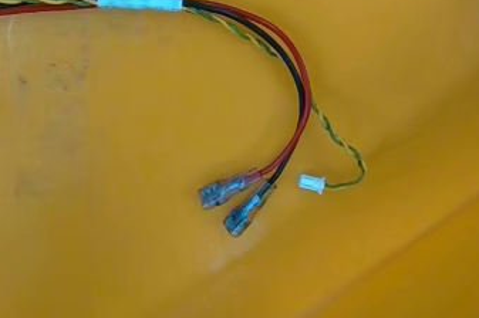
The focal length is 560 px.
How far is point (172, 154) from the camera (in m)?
0.185
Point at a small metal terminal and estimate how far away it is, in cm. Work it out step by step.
Pixel: (242, 217)
Edges: (227, 231), (273, 185)
Apparent size = sqrt((273 - 227)^2 + (231 - 185)^2) = 65 px
Actual size ≈ 2.3 cm
Distance = focal length * actual size / apparent size = 560 * 2.3 / 65 = 19.8 cm
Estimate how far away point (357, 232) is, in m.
0.203
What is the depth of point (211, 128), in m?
0.183
